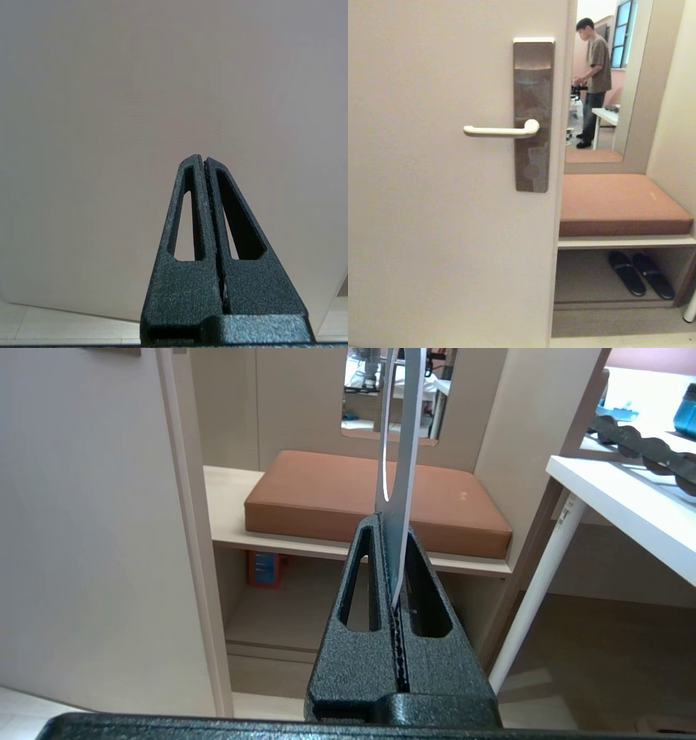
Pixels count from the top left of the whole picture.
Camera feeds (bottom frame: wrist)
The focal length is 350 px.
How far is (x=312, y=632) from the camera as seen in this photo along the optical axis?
1.148 m

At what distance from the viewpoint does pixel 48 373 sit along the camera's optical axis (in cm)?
47.0

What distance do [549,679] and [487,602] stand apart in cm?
40.0

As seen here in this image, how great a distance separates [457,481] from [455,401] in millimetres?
270

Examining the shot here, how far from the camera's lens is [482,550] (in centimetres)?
92.5

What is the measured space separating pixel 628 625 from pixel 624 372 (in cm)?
97.0

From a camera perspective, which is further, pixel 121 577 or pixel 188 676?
pixel 188 676

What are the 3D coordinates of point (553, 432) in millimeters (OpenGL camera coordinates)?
(445, 248, -758)

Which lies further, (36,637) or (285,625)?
(285,625)

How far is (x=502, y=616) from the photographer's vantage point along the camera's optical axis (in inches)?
37.81

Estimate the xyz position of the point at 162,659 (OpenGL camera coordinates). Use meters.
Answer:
(-0.394, -0.237, -0.742)

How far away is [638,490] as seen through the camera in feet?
1.933

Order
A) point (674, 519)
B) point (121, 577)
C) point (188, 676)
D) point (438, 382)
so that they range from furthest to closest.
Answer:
point (438, 382) → point (188, 676) → point (121, 577) → point (674, 519)

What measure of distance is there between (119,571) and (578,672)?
1366 mm

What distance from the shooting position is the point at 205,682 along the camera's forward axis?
0.751 metres

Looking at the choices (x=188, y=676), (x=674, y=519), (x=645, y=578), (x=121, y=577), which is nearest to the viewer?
(x=674, y=519)

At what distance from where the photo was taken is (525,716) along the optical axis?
1.024m

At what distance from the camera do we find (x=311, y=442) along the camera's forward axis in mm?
1241

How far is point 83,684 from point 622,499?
1206 millimetres

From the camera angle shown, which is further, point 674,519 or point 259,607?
point 259,607

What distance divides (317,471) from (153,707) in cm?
76.3

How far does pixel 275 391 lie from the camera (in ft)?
3.810

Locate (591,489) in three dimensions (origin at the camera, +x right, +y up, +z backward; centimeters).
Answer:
(42.1, 9.9, -60.5)
